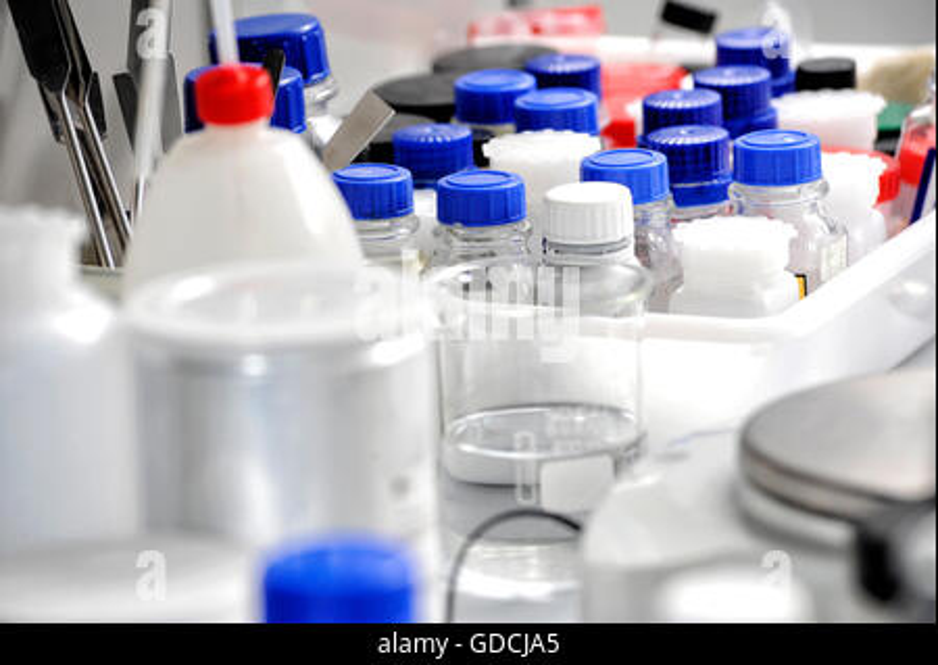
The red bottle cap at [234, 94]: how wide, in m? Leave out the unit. 0.026
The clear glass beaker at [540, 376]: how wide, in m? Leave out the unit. 0.080
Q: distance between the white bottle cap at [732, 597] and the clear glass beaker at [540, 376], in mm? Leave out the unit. 285
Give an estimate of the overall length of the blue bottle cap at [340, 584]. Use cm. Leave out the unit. 4.2
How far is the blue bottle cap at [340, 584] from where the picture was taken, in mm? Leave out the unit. 688
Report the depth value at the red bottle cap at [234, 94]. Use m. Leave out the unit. 0.833
